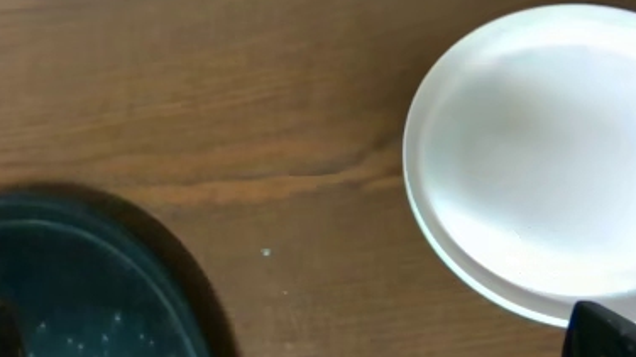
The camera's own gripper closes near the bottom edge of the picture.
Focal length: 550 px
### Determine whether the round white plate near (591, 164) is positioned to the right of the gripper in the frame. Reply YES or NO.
YES

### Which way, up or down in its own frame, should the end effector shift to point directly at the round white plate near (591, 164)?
Move the gripper down.

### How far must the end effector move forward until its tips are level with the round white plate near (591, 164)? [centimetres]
21.4 centimetres or so.

